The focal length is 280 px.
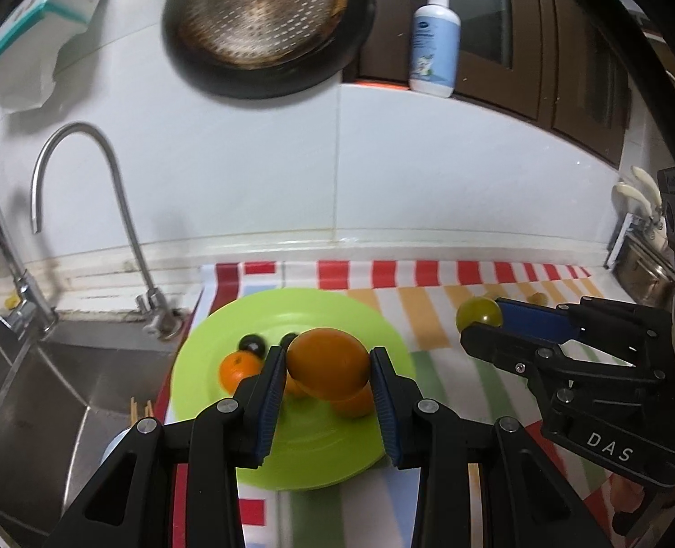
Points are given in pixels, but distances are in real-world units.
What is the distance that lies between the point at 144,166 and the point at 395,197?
1.066ft

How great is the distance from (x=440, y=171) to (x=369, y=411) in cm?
29.5

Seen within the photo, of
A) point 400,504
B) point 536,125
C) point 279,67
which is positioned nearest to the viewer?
point 400,504

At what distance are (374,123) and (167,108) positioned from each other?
0.792 ft

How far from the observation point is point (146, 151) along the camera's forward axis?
254mm

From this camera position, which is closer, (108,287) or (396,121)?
(396,121)

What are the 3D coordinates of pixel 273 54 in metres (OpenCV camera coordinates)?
(-0.057, -0.207, 0.194)

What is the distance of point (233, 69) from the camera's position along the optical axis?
200mm

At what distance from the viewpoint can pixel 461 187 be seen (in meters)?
0.344

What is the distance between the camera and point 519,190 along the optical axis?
0.353 meters

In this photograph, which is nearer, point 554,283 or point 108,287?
point 108,287

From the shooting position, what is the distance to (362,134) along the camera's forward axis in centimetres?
29.0

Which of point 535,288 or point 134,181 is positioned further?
point 535,288

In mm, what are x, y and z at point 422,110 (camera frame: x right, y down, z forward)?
(102, -195, 278)

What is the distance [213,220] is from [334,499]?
0.330 meters

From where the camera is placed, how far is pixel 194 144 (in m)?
0.265

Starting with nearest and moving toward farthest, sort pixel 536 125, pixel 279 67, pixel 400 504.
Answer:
pixel 400 504 < pixel 279 67 < pixel 536 125

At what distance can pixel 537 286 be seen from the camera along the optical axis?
1.257 ft

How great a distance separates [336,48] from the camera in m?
0.205

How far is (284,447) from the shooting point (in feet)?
0.583

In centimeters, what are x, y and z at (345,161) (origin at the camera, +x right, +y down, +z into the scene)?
(1.1, -13.2, 30.8)

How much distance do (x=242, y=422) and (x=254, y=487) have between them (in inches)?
5.66

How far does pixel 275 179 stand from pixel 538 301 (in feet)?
1.309
